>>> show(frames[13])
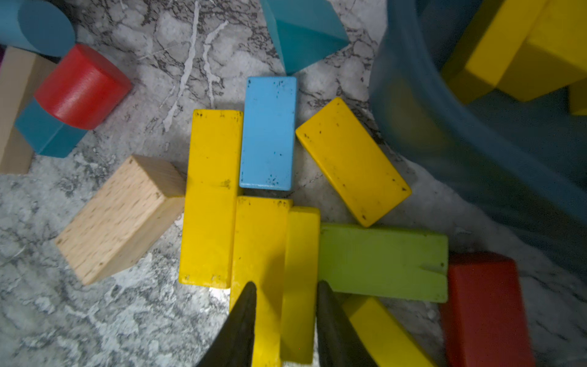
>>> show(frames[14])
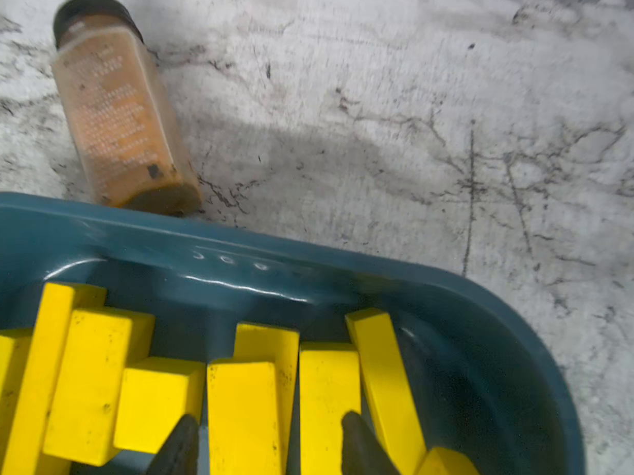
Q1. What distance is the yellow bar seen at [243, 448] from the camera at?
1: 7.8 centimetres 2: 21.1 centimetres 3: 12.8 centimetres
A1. 3

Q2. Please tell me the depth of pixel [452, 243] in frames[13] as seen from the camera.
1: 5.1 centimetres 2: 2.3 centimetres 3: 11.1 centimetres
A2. 3

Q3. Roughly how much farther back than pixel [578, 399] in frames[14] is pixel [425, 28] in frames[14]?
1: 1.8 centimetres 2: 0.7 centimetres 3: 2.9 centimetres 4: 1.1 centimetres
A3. 3

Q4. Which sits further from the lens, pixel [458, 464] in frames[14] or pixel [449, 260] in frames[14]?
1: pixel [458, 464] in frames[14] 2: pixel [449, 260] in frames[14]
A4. 2

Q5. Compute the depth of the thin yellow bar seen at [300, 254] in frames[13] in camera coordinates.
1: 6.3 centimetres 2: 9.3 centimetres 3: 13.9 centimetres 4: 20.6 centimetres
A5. 2

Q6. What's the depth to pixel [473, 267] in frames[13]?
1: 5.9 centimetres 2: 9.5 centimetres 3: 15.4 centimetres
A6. 2

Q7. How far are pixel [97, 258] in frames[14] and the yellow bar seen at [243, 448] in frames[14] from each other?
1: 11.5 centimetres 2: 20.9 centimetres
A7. 1

